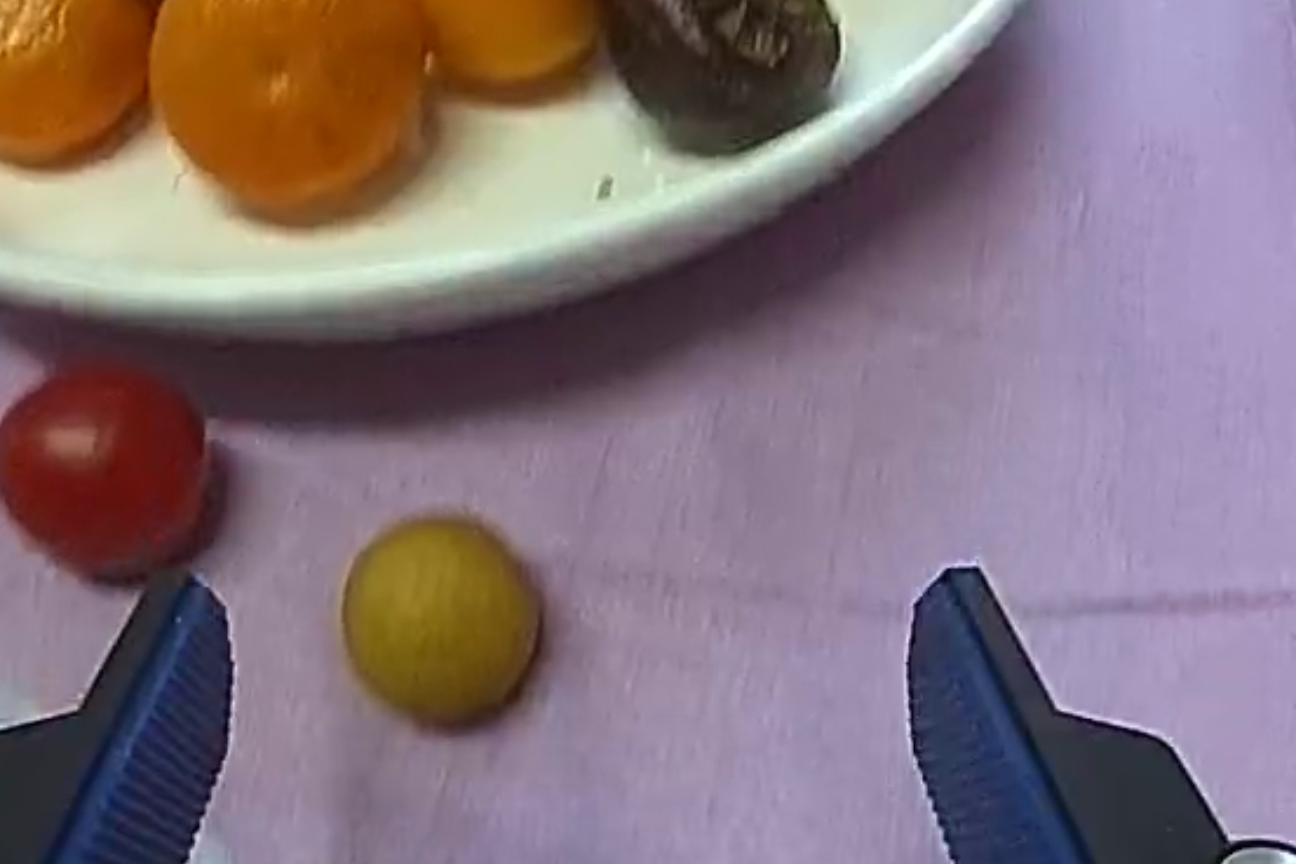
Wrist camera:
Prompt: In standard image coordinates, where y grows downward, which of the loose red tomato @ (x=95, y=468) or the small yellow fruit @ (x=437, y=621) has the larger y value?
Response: the small yellow fruit

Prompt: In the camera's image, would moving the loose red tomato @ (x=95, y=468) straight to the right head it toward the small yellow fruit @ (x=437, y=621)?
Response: yes

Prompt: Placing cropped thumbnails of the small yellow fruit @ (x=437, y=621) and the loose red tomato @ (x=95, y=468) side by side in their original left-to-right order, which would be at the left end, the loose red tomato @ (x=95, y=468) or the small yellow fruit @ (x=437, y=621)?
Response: the loose red tomato

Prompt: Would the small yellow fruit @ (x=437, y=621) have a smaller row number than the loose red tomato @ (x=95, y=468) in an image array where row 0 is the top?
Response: no

